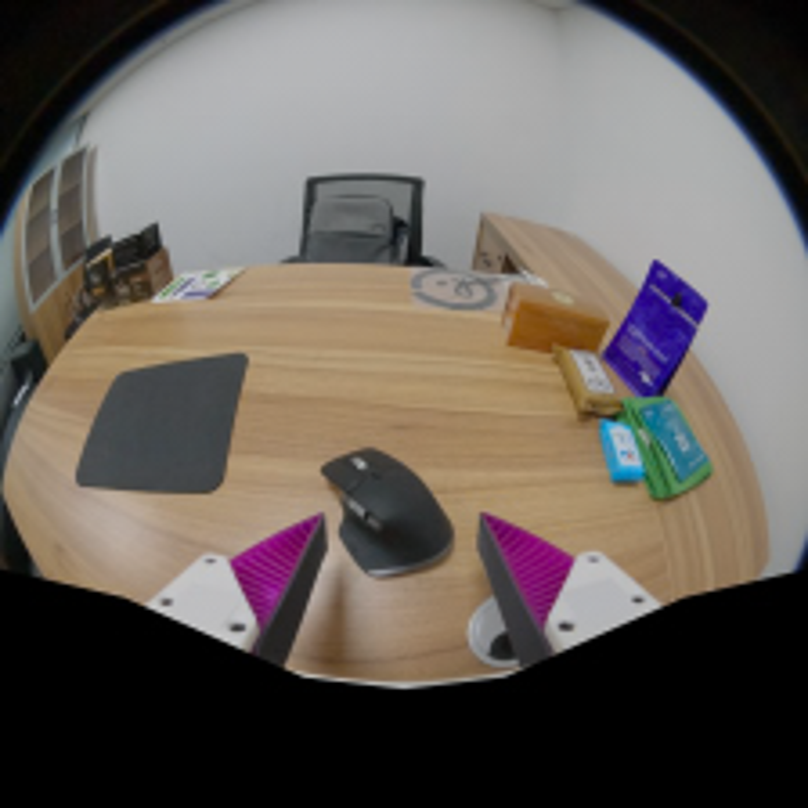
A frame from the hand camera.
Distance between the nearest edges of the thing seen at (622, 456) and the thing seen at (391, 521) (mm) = 194 millimetres
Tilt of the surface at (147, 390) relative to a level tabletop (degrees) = 1°
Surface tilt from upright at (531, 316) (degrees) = 2°
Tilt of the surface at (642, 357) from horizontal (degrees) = 79°
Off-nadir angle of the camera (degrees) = 43°
